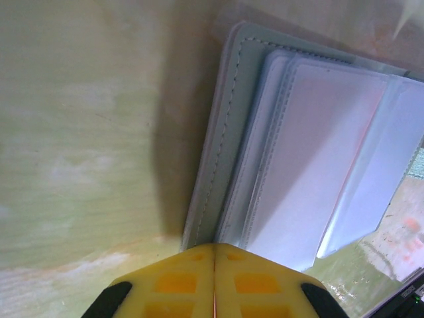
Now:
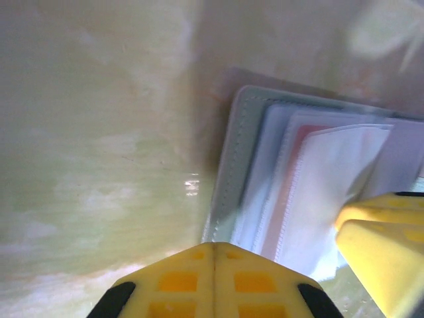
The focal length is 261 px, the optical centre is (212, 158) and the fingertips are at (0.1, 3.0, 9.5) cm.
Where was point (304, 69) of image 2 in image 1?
[319, 15]
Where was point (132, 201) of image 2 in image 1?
[112, 175]
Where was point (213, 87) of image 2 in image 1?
[213, 26]
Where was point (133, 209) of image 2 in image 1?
[113, 184]
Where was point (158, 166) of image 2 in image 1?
[143, 129]
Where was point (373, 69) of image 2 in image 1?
[390, 27]
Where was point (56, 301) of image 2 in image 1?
[15, 303]
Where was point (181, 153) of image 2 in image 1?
[173, 113]
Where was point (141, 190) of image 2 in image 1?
[123, 160]
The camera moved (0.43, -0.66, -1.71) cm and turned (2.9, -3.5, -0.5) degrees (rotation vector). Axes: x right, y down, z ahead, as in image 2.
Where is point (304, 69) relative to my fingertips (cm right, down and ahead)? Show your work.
Match in image 1: (319, 15)
Lens distortion: small
Corrected for the turn = (319, 15) rotated by (-2.9, 3.5, 0.5) degrees = (336, 29)
Parallax in y = 29 - 69 = -40 px
Pixels from centre = 29 - 158 = -129 px
Depth = (focal length * move down - pixels from centre * move ahead) / parallax = (261 * (-0.66) - (-129) * (-1.71)) / (-40) = (-172.26 - 220.59) / (-40) = -392.85 / (-40) = 9.8 cm
Right of the camera = (x - centre x) * depth / focal length = (304 - 212) * 9.8 / 261 = 3.5 cm
Down from the camera = (y - centre y) * depth / focal length = (69 - 158) * 9.8 / 261 = -3.3 cm
Offset = (right, down, depth) - fingertips = (3.5, -3.3, 9.8) - (0.1, 3.0, 9.5) = (3.4, -6.3, 0.3) cm
Between the fingers? no
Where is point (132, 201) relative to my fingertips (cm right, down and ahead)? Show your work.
Match in image 1: (112, 175)
Lens distortion: small
Corrected for the turn = (112, 175) rotated by (-2.9, 3.5, 0.5) degrees = (129, 187)
Parallax in y = 187 - 201 = -14 px
Pixels from centre = 187 - 158 = 29 px
Depth = (focal length * move down - pixels from centre * move ahead) / parallax = (261 * (-0.66) - 29 * (-1.71)) / (-14) = (-172.26 - (-49.59)) / (-14) = -122.67 / (-14) = 8.8 cm
Right of the camera = (x - centre x) * depth / focal length = (132 - 212) * 8.8 / 261 = -2.7 cm
Down from the camera = (y - centre y) * depth / focal length = (201 - 158) * 8.8 / 261 = 1.4 cm
Offset = (right, down, depth) - fingertips = (-2.7, 1.4, 8.8) - (0.1, 3.0, 9.5) = (-2.8, -1.6, -0.7) cm
Between the fingers? maybe
